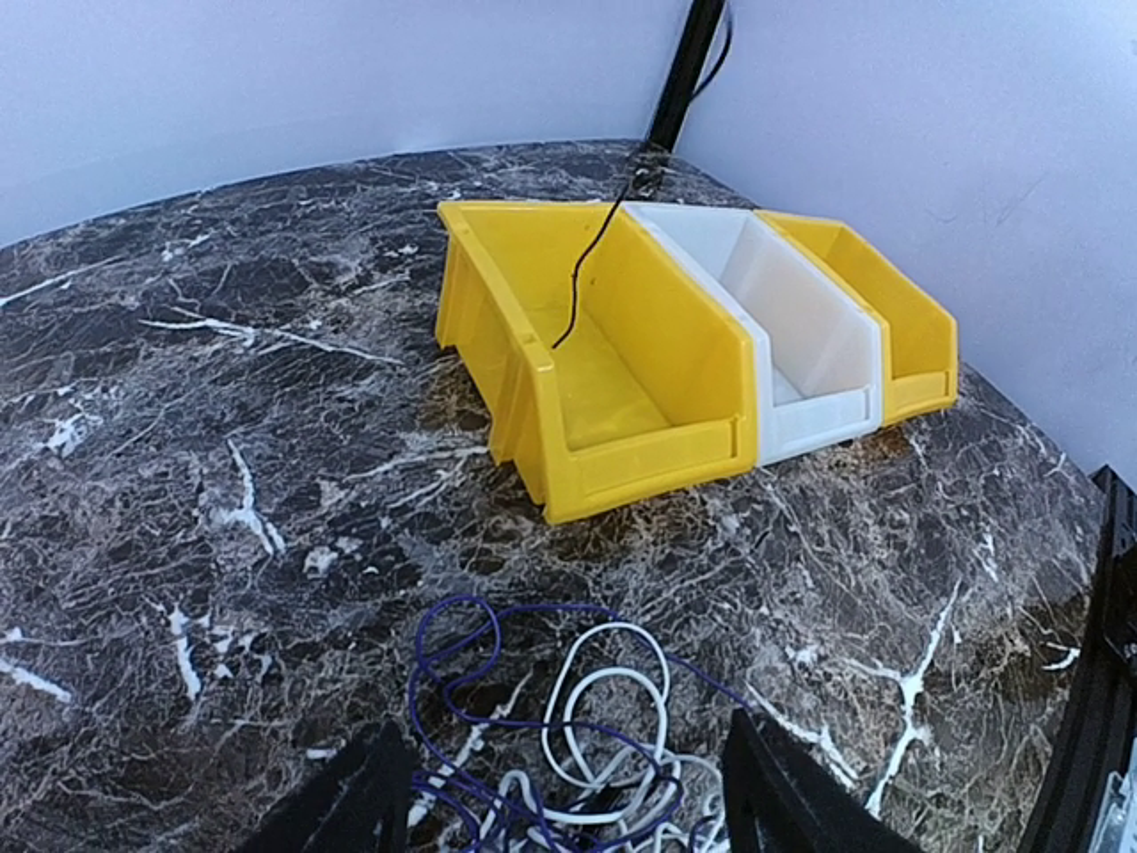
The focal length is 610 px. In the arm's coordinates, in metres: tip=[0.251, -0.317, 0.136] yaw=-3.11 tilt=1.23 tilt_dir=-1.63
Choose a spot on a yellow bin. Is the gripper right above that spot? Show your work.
Yellow bin: at (629, 413)
Going straight down, the gripper lands at: (478, 840)
Error right in the image: about 0.070 m
Error up in the image: about 0.226 m
Image right, in the arm's axes = (cos(yaw), sin(yaw)) = (cos(-3.11), sin(-3.11)) = (-1.000, -0.032)
Image up, in the arm's axes = (-sin(yaw), cos(yaw)) = (0.032, -1.000)
Move = error right * image right + error up * image up = 0.070 * (-1.000, -0.032) + 0.226 * (0.032, -1.000) = (-0.063, -0.228) m
New position = tip + move = (0.251, -0.317) + (-0.063, -0.228) = (0.188, -0.545) m
Length of the move = sqrt((-0.063)^2 + (-0.228)^2) = 0.237 m
Lined up (within 0.02 m)? 0.237 >= 0.02, so no
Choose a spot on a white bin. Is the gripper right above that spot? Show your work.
White bin: at (819, 372)
Going straight down, the gripper lands at: (478, 840)
Error right in the image: about 0.201 m
Error up in the image: about 0.270 m
Image right, in the arm's axes = (cos(yaw), sin(yaw)) = (cos(-3.11), sin(-3.11)) = (-1.000, -0.032)
Image up, in the arm's axes = (-sin(yaw), cos(yaw)) = (0.032, -1.000)
Move = error right * image right + error up * image up = 0.201 * (-1.000, -0.032) + 0.270 * (0.032, -1.000) = (-0.192, -0.276) m
New position = tip + move = (0.251, -0.317) + (-0.192, -0.276) = (0.059, -0.593) m
Length of the move = sqrt((-0.192)^2 + (-0.276)^2) = 0.336 m
Lined up (within 0.02 m)? 0.336 >= 0.02, so no
